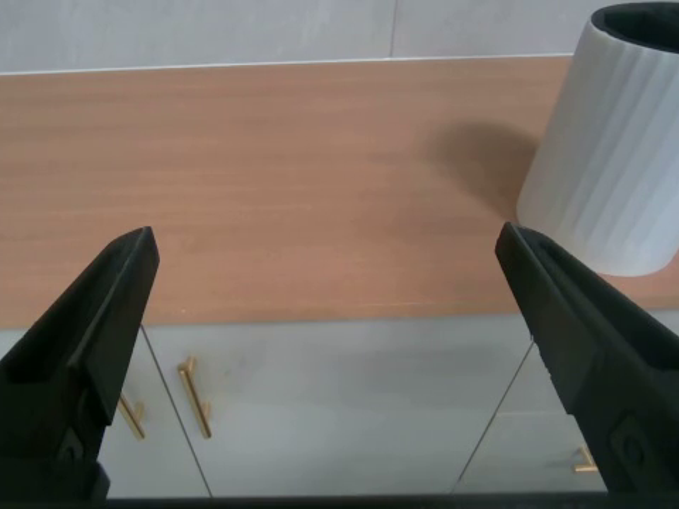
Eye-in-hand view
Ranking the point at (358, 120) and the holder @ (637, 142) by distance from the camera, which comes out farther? point at (358, 120)
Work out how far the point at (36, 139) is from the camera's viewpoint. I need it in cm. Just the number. 58.7
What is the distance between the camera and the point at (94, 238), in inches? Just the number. 17.7
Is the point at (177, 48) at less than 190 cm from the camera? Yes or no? Yes
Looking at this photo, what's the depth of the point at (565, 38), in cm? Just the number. 84.2
